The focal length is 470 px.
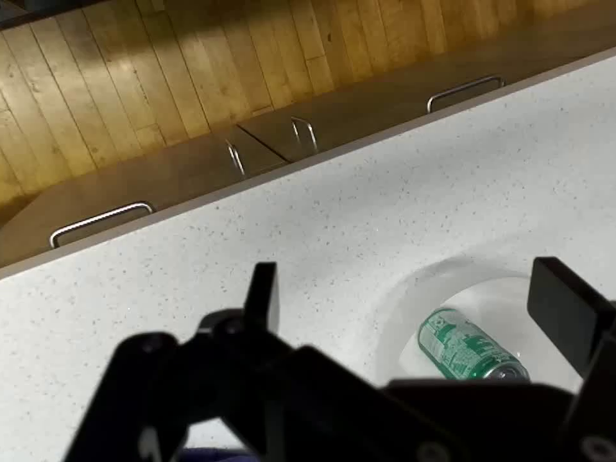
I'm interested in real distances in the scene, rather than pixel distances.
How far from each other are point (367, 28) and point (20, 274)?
111.6cm

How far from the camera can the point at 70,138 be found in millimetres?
1143

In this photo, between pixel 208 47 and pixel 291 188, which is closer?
pixel 291 188

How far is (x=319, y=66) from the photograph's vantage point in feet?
4.081

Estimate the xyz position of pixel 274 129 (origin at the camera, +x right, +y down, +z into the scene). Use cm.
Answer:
(-6.3, -19.1, 88.3)

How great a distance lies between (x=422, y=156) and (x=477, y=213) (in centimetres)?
8.9

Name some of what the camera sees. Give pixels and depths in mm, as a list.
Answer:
- can (460,343): 422 mm
- bowl (405,305): 472 mm

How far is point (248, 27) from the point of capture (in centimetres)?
116.8

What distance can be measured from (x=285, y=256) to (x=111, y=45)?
0.936 metres

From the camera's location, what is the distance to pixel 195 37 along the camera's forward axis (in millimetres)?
1145

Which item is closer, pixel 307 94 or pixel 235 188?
pixel 235 188

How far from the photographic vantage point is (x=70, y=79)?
110.7cm

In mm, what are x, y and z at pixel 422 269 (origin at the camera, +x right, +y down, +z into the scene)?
(114, 39, 465)

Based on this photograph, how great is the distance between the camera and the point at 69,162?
1157mm

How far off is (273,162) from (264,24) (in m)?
0.708

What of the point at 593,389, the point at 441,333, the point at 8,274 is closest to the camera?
the point at 593,389

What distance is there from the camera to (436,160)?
43.3 centimetres

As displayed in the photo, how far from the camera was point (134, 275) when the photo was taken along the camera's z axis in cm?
39.1
